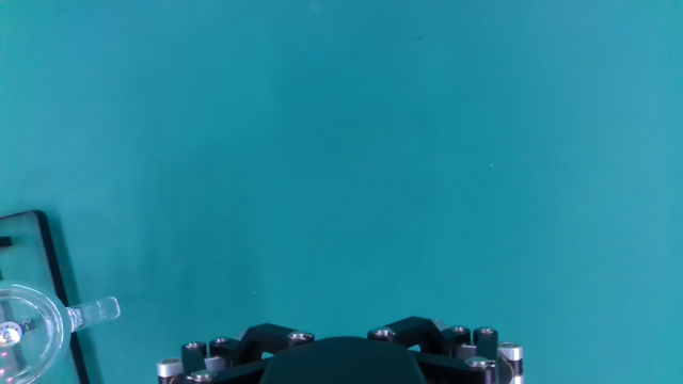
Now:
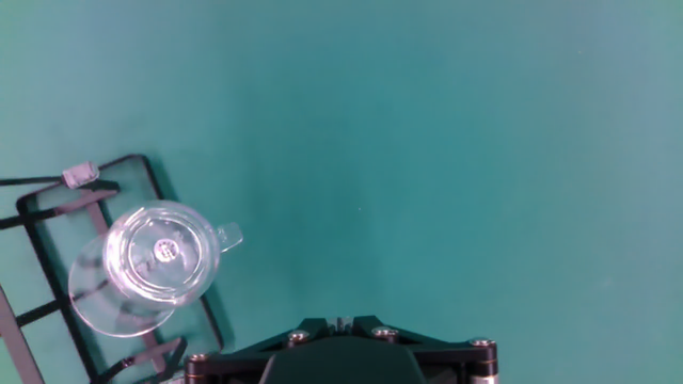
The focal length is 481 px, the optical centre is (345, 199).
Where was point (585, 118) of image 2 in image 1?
[490, 228]
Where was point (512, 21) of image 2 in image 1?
[427, 125]
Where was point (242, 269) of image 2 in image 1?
[126, 338]
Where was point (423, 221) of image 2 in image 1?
[317, 311]
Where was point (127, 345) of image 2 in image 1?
out of view
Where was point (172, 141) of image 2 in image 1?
[72, 200]
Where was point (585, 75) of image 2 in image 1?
[494, 185]
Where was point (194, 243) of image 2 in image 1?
[43, 327]
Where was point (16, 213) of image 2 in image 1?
out of view
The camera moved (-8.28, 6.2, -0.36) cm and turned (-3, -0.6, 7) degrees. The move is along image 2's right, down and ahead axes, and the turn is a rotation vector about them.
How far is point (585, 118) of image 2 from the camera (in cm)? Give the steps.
In image 1: (490, 228)
Lens distortion: small
Without the rotation = (490, 228) rotated by (3, 0.6, -7) degrees = (496, 185)
Parallax in x = 496 − 585 = -89 px
Pixels from centre = 496 − 345 = 151 px
Depth = (focal length × move right − pixels from centre × move ahead) / parallax = (481 × (-8.28) − 151 × (-0.36)) / (-89) = (-3982.68 − (-54.36)) / (-89) = -3928.32 / (-89) = 44.1 cm
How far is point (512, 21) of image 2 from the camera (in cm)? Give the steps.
In image 1: (427, 125)
Lens distortion: small
Without the rotation = (427, 125) rotated by (3, 0.6, -7) degrees = (422, 89)
Parallax in x = 422 − 512 = -90 px
Pixels from centre = 422 − 345 = 77 px
Depth = (focal length × move right − pixels from centre × move ahead) / parallax = (481 × (-8.28) − 77 × (-0.36)) / (-90) = (-3982.68 − (-27.72)) / (-90) = -3954.96 / (-90) = 43.9 cm
